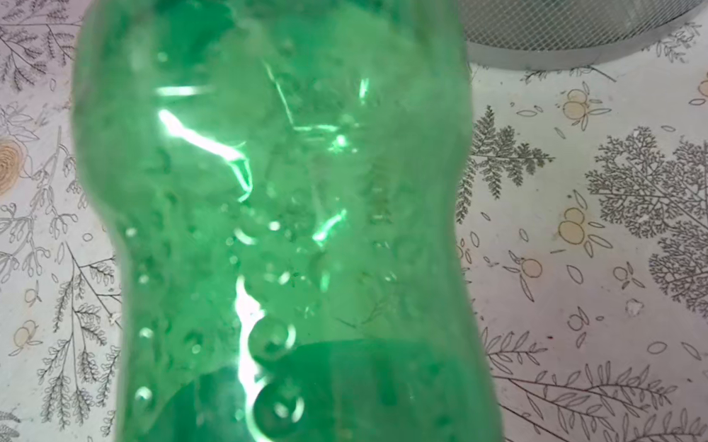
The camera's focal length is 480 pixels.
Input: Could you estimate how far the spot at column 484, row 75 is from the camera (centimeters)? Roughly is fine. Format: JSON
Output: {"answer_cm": 26}
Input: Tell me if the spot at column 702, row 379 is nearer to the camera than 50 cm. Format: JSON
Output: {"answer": true}
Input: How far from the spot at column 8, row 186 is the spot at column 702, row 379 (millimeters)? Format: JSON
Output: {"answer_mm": 367}
